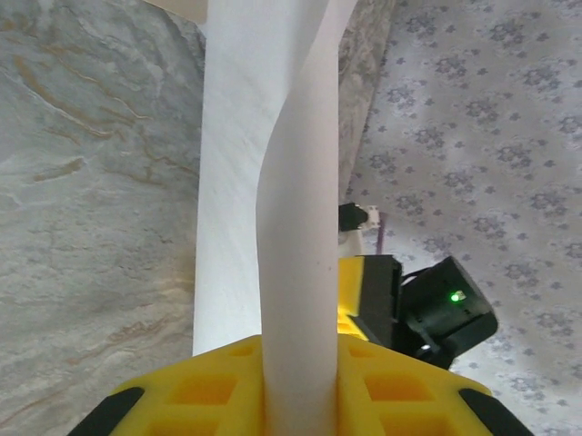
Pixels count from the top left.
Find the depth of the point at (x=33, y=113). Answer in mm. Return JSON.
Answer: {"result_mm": 150}
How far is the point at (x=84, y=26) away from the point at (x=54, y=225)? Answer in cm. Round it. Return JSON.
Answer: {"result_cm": 9}
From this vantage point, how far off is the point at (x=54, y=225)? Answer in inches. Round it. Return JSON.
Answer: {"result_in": 7}
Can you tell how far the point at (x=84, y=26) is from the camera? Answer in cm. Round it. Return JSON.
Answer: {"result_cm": 16}
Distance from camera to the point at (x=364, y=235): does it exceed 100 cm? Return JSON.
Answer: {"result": false}
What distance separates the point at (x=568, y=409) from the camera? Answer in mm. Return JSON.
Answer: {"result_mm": 546}
